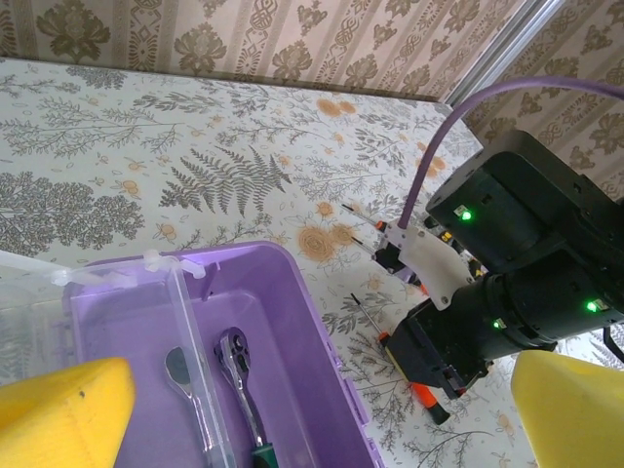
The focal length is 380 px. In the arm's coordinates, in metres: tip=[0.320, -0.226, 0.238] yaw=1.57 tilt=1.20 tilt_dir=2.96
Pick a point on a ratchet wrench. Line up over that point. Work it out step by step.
Ratchet wrench: pixel (239, 375)
Going straight down, the gripper lands: below the image
Gap right in the image ≈ 0.024 m
Gap up in the image ≈ 0.069 m
Image right, in the arm's axes = (cos(yaw), sin(yaw)) = (cos(1.57), sin(1.57)) = (0.001, 1.000)
Image up, in the arm's axes = (-sin(yaw), cos(yaw)) = (-1.000, 0.001)
Move = gap right × image right + gap up × image up = 0.024 × (0.001, 1.000) + 0.069 × (-1.000, 0.001) = (-0.069, 0.024) m
New position = tip + move = (0.320, -0.226) + (-0.069, 0.024) = (0.251, -0.202) m
Length of the move = √((-0.069)² + 0.024²) = 0.073 m
Already lined up (within 0.02 m)? 0.073 ≥ 0.02, so no
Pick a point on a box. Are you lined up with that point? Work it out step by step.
Box: pixel (322, 331)
Going straight down, the gripper lands: below the image
Gap right in the image ≈ 0.068 m
Gap up in the image ≈ 0.088 m
Image right, in the arm's axes = (cos(yaw), sin(yaw)) = (cos(1.57), sin(1.57)) = (0.001, 1.000)
Image up, in the arm's axes = (-sin(yaw), cos(yaw)) = (-1.000, 0.001)
Move = gap right × image right + gap up × image up = 0.068 × (0.001, 1.000) + 0.088 × (-1.000, 0.001) = (-0.088, 0.068) m
New position = tip + move = (0.320, -0.226) + (-0.088, 0.068) = (0.232, -0.158) m
Length of the move = √((-0.088)² + 0.068²) = 0.111 m
Lined up (within 0.02 m)? 0.111 ≥ 0.02, so no
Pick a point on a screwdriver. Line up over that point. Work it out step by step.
Screwdriver: pixel (425, 397)
Going straight down, the gripper lands: below the image
Gap right in the image ≈ 0.204 m
Gap up in the image ≈ 0.077 m
Image right, in the arm's axes = (cos(yaw), sin(yaw)) = (cos(1.57), sin(1.57)) = (0.001, 1.000)
Image up, in the arm's axes = (-sin(yaw), cos(yaw)) = (-1.000, 0.001)
Move = gap right × image right + gap up × image up = 0.204 × (0.001, 1.000) + 0.077 × (-1.000, 0.001) = (-0.077, 0.204) m
New position = tip + move = (0.320, -0.226) + (-0.077, 0.204) = (0.243, -0.022) m
Length of the move = √((-0.077)² + 0.204²) = 0.218 m
Already lined up (within 0.02 m)? 0.218 ≥ 0.02, so no
